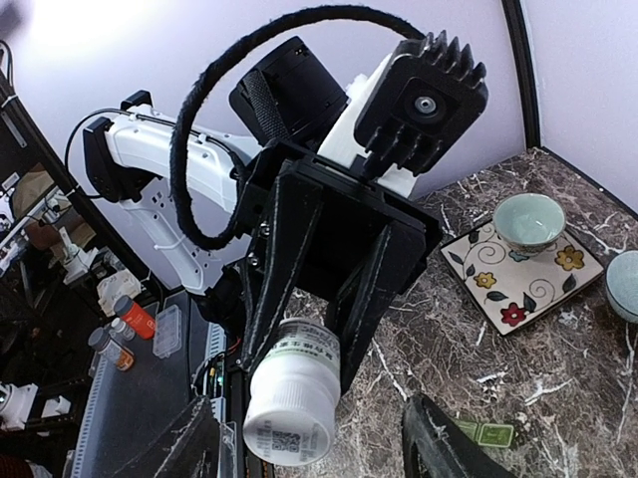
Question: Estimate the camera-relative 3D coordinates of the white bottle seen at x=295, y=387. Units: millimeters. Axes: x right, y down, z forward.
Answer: (-4, 41, 89)

